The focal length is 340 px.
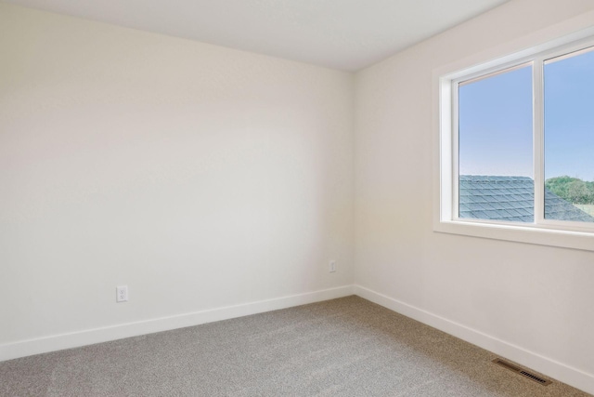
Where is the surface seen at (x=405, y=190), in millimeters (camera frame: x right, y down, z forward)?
(1003, -78, 3195)

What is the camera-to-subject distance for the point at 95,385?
2.08 meters

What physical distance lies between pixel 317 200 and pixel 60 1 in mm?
2616

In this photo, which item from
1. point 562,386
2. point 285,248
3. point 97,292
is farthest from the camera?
point 285,248

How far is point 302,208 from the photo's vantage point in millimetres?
3539

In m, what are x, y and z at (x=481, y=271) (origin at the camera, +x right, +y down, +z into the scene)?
(1.36, 0.54, 2.55)

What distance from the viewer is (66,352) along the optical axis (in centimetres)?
249

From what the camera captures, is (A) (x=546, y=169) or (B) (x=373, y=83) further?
(B) (x=373, y=83)

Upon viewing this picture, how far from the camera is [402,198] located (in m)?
3.23

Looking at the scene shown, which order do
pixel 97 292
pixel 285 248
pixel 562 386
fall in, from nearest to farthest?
pixel 562 386 → pixel 97 292 → pixel 285 248

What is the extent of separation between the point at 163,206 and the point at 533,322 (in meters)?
2.83

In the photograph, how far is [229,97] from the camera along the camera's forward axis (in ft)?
10.3

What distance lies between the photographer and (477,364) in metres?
2.29

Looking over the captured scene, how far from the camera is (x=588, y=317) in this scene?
1.98 metres

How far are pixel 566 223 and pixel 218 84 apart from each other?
2833mm

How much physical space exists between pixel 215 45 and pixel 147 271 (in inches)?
80.3

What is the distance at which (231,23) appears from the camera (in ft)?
8.70

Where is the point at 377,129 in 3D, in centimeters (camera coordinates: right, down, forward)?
(82, -70, 351)

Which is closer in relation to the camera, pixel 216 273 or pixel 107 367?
pixel 107 367

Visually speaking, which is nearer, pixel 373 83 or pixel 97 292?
pixel 97 292

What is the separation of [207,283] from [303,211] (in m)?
1.17

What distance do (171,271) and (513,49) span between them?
305cm

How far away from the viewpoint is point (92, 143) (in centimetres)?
264
